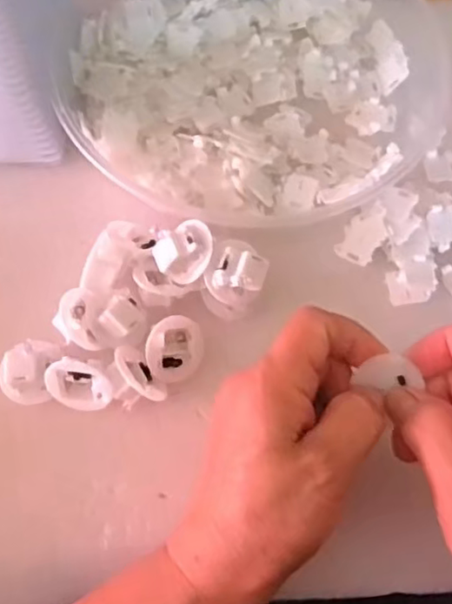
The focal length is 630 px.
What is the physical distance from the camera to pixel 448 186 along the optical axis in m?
0.372

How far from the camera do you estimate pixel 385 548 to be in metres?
0.304

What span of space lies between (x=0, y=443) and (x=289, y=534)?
14.7cm

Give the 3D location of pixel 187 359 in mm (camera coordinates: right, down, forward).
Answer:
(-20, 29, 317)

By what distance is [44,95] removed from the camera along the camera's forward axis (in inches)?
12.89

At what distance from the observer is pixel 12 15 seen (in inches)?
11.41

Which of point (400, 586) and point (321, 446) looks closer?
point (321, 446)

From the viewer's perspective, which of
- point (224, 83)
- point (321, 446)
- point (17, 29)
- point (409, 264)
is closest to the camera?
point (321, 446)

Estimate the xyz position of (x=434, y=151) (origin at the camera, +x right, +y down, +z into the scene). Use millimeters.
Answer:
(125, -90, 382)

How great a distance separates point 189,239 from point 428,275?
0.133m

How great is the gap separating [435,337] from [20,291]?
0.210m

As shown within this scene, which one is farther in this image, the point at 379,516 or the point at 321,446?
the point at 379,516

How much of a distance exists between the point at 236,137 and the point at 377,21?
13.6 centimetres

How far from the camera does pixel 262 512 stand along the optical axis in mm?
234

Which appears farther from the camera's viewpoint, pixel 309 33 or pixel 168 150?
pixel 309 33

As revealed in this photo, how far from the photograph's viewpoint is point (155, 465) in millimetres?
303

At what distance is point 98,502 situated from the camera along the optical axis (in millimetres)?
293

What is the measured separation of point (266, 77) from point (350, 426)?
239 mm

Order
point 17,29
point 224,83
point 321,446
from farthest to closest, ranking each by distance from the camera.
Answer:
point 224,83, point 17,29, point 321,446

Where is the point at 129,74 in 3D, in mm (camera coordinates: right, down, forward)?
(-59, -137, 378)

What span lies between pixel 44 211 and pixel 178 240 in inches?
3.84

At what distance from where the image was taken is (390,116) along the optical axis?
1.284 feet

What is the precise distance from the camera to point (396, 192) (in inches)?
14.03
